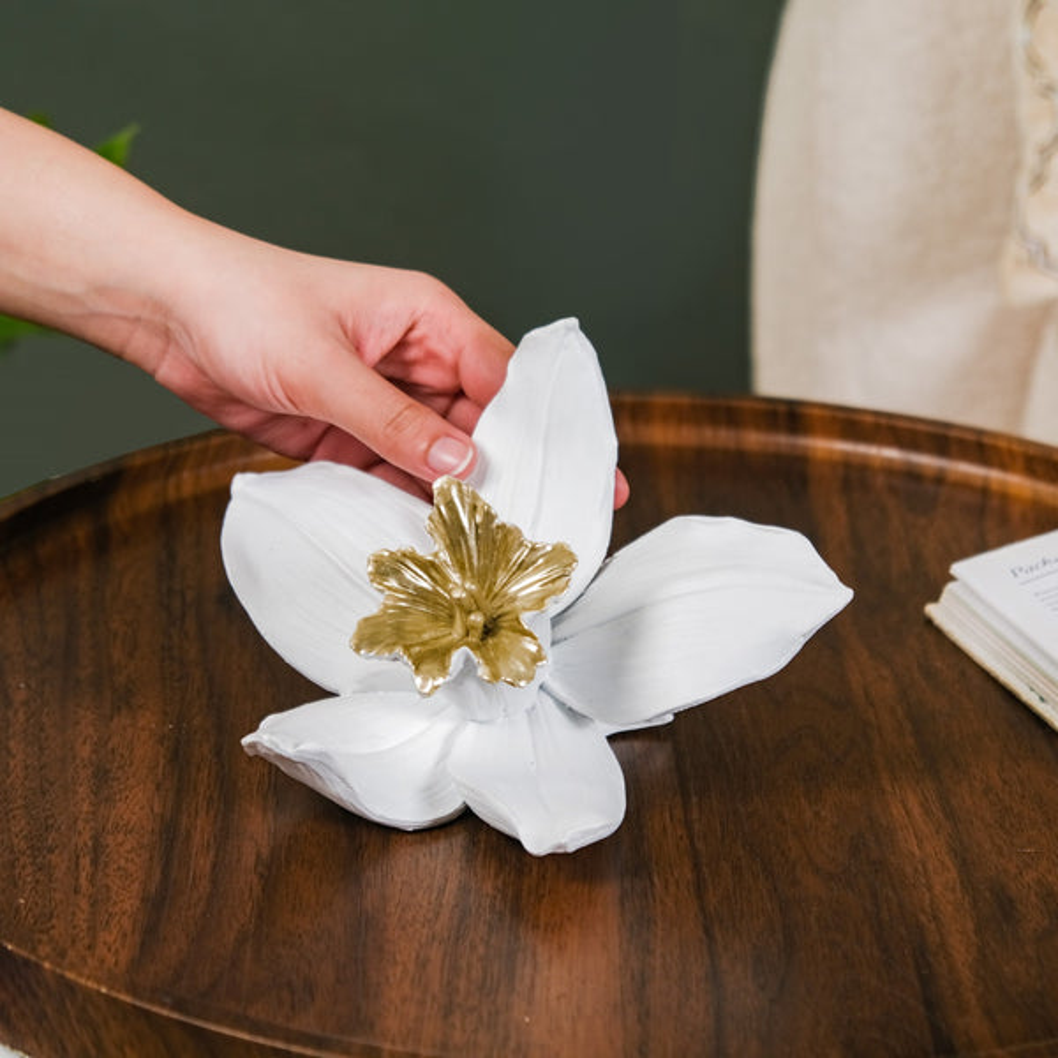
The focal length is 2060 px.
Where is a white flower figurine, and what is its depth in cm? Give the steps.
Position in the image: (503, 618)
Edge pixels: (275, 644), (831, 575)
Apparent span = sqrt((831 - 275)^2 + (644 - 575)^2) = 560 px
True span: about 19.1 cm
Depth = focal length * true span / apparent span = 2060 * 19.1 / 560 = 70.3 cm
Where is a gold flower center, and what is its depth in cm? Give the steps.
Position in the image: (464, 595)
Edge pixels: (367, 655), (563, 543)
Apparent span = sqrt((563 - 367)^2 + (655 - 543)^2) = 226 px
True span: about 7.4 cm
Depth = focal length * true span / apparent span = 2060 * 7.4 / 226 = 67.5 cm
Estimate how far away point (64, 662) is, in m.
0.780
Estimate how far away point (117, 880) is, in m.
0.678
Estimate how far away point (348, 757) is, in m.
0.673
